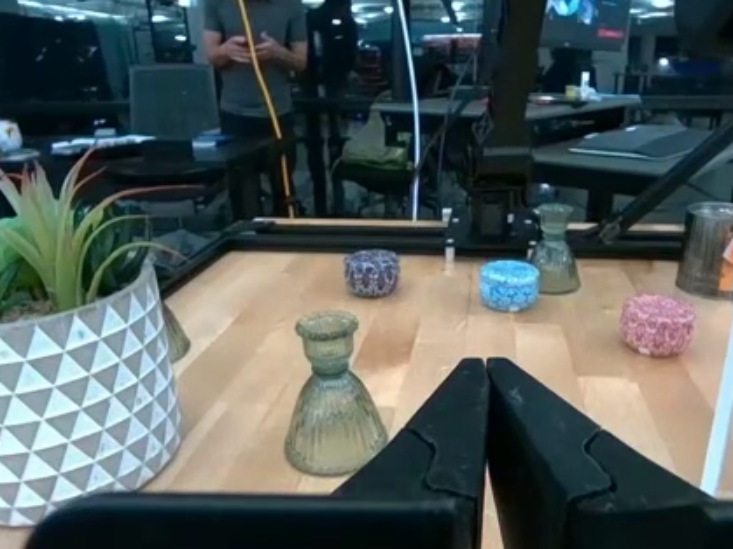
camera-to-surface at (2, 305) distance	323 millimeters
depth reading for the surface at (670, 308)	478 millimeters
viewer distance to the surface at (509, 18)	569 millimeters
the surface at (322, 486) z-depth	359 millimeters
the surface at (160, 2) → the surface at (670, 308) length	3570 millimeters
